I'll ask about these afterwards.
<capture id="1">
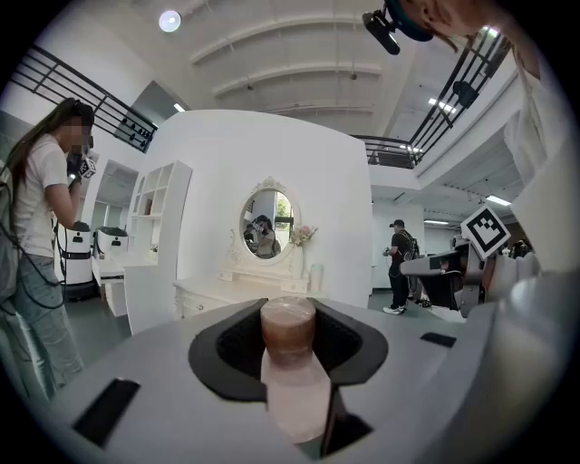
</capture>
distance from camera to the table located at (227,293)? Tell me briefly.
The depth is 71.7 cm.
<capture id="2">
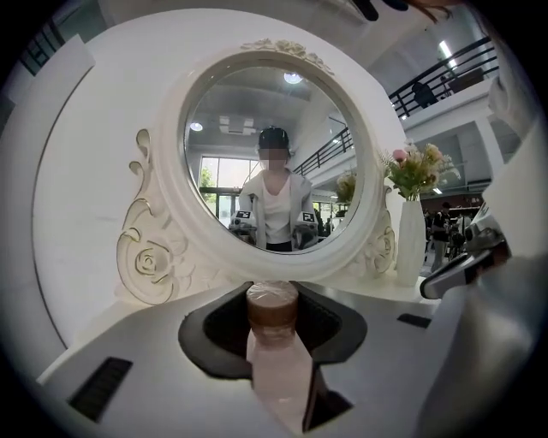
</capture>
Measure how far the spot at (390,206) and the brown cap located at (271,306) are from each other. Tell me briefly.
They're about 42.5 cm apart.
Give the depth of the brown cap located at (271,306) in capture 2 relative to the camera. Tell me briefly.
Close to 7.4 cm.
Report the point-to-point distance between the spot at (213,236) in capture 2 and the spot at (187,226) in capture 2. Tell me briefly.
About 4.1 cm.
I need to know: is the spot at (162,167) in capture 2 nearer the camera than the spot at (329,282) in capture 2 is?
Yes
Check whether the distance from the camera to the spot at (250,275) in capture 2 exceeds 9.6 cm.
Yes
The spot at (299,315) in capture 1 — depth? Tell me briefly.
Close to 8.5 cm.
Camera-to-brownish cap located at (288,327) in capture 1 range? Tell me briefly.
Roughly 7.8 cm.
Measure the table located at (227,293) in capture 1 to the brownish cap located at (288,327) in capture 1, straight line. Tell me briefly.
Straight line: 78.9 cm.
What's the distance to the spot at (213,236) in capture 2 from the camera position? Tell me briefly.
Its depth is about 18.1 cm.
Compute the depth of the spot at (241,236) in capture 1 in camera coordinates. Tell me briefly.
Its depth is about 109.3 cm.
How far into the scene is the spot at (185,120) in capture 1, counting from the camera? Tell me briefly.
The depth is 163.1 cm.
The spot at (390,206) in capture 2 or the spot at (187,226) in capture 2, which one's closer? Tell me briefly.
The spot at (187,226) in capture 2 is in front.
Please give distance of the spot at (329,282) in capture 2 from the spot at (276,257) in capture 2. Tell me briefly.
Estimated: 13.1 cm.
